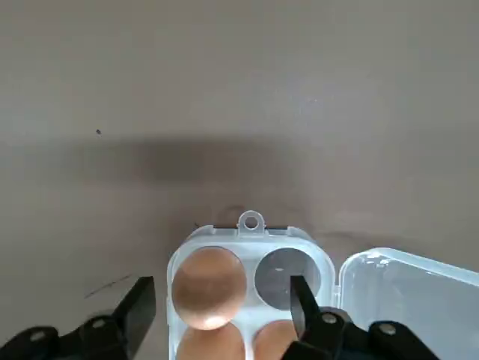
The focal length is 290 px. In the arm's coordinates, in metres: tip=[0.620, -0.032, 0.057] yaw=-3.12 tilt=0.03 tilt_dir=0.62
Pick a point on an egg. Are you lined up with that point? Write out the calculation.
Egg: pixel (210, 288)
Spot straight below the gripper: (225, 280)
Offset right in the picture ~ -0.007 m
Offset up in the picture ~ -0.003 m
Picture right, in the arm's axes = (cos(yaw), sin(yaw)) = (cos(-3.12), sin(-3.12)) = (-1.000, -0.022)
Picture up, in the arm's axes = (-sin(yaw), cos(yaw)) = (0.022, -1.000)
Move = offset right * picture right + offset up * picture up = -0.007 * (-1.000, -0.022) + (-0.003) * (0.022, -1.000) = (0.007, 0.003) m
Target = tip + move = (0.620, -0.032) + (0.007, 0.003) = (0.627, -0.029) m
Distance to move = sqrt(0.007**2 + 0.003**2) = 0.008 m
Lined up (within 0.02 m)? 0.008 < 0.02, so yes
